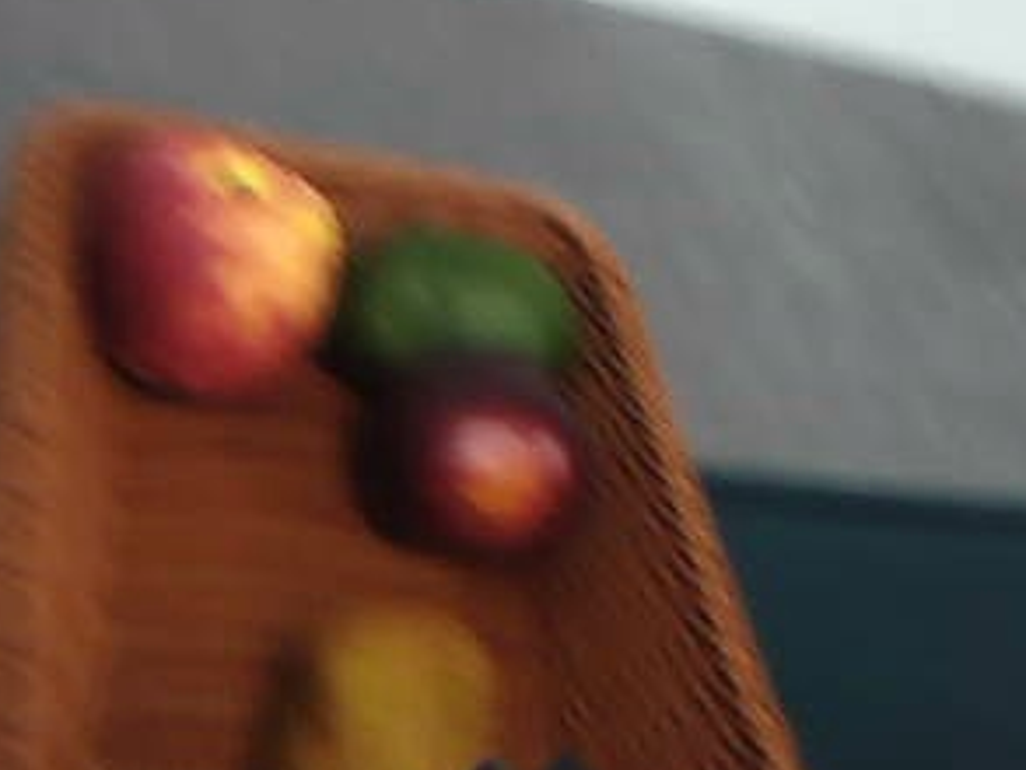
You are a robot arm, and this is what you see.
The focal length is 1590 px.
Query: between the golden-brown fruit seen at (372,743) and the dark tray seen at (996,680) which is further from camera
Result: the dark tray
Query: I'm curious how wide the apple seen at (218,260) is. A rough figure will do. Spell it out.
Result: seventy-one millimetres
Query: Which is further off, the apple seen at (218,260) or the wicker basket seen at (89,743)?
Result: the apple
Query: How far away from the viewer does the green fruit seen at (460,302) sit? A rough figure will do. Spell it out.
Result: four hundred eighty millimetres
